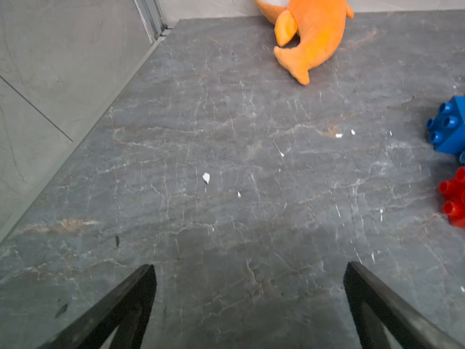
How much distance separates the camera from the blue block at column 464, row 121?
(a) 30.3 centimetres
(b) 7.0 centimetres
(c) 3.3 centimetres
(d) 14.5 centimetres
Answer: (d) 14.5 centimetres
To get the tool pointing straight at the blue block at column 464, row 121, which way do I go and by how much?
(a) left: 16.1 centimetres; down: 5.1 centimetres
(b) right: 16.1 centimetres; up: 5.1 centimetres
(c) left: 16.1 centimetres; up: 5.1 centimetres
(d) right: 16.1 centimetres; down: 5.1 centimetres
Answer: (b) right: 16.1 centimetres; up: 5.1 centimetres
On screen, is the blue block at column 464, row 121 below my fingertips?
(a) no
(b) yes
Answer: (a) no
